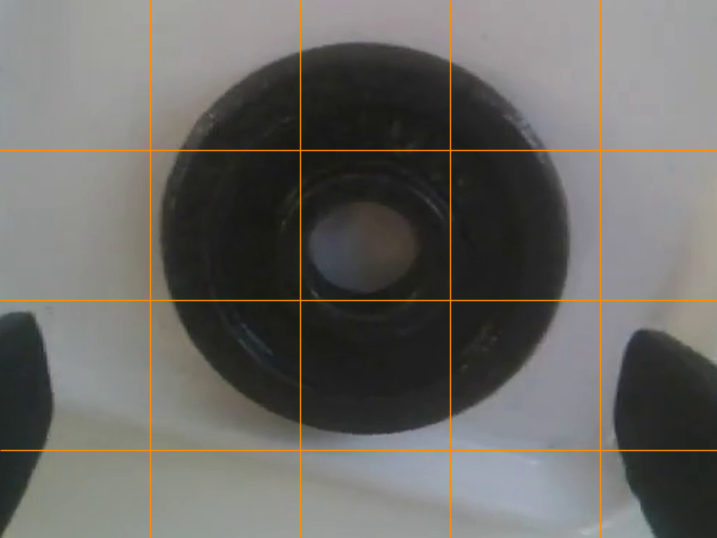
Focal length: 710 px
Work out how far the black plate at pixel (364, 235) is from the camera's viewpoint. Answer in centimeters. 17.6 centimeters
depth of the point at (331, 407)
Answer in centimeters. 18.0 centimeters
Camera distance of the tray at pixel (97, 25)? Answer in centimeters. 16.3 centimeters
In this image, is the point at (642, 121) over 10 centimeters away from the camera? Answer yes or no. Yes
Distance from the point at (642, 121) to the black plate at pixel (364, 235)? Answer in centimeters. 7.2 centimeters
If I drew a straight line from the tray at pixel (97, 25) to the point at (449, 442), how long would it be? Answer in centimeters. 13.7 centimeters
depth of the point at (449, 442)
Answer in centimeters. 19.4 centimeters
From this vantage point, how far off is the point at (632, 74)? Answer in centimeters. 16.9 centimeters
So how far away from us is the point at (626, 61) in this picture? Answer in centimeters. 16.8 centimeters
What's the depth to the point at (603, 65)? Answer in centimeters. 16.8 centimeters
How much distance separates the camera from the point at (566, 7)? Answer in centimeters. 16.5 centimeters
